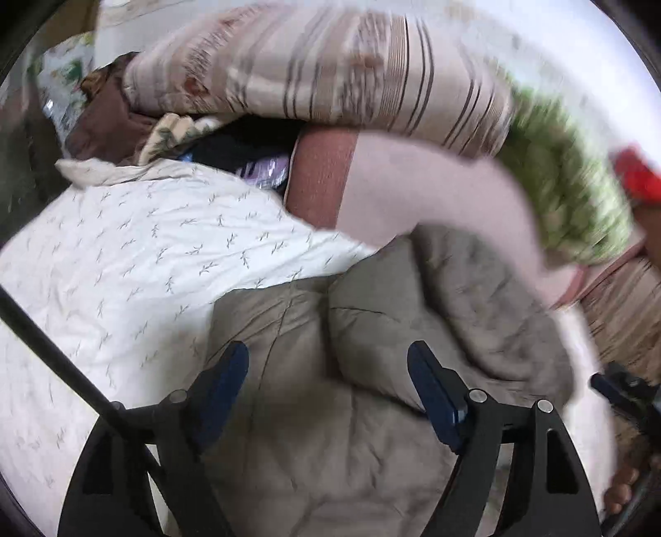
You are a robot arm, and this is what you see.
1. Quick one: depth of pixel (448, 430), in centimetres? A rough figure will do. Answer in a sentence.
Pixel (448, 430) sits about 6 centimetres away.
2. What depth would a depth sensor at the camera report for pixel (209, 298), in centimetres? A rough figure will do. Answer in a sentence.
I'd estimate 28 centimetres.
3. Camera-to-pixel (248, 240) range, in centimetres? A rough figure will do. Tell me briefly.
Roughly 36 centimetres.
4. How far into the scene is pixel (335, 83), counting from the camera, in centimetres? A rough figure will do. Tell me briefly.
Around 30 centimetres.
